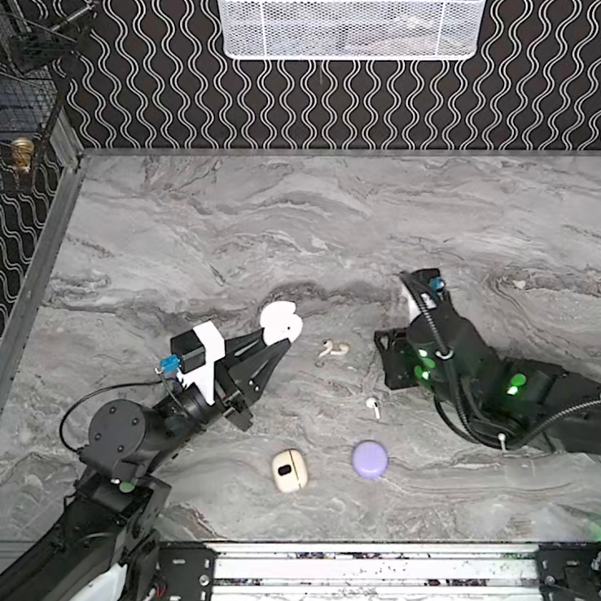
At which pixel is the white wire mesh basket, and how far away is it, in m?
(332, 7), 1.039 m
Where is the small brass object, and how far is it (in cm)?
(22, 146), 83.1 cm
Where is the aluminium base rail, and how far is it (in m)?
(309, 584), 0.771 m
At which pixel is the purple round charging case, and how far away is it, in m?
(370, 458), 0.840 m
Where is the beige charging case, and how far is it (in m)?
(291, 461), 0.831 m
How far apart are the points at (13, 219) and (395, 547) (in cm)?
82.0
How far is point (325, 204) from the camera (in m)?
1.149
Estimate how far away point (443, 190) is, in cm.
117.6
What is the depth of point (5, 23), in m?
0.967
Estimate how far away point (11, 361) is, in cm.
98.3
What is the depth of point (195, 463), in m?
0.857
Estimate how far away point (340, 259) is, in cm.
107.5
